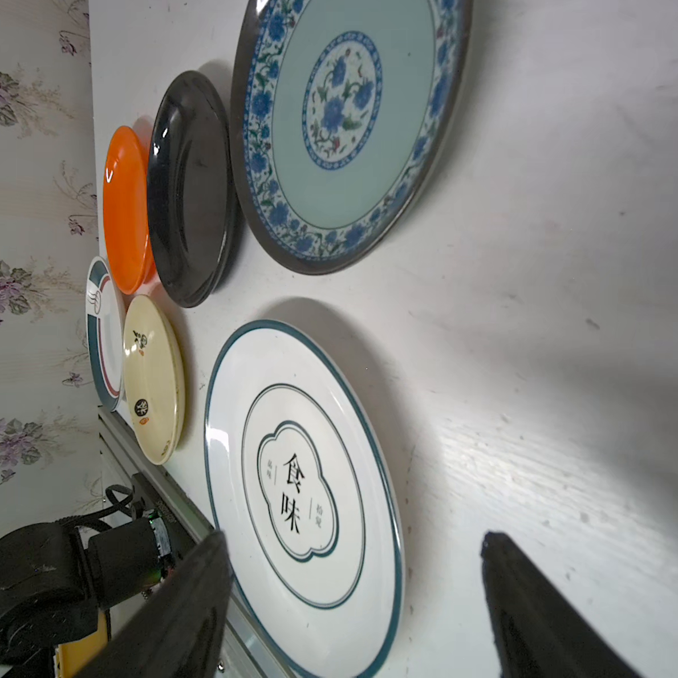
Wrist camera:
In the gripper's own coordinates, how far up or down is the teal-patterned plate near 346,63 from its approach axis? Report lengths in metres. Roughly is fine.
Up 0.11 metres.
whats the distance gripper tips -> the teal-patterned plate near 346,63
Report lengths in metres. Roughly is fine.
About 0.18 metres.
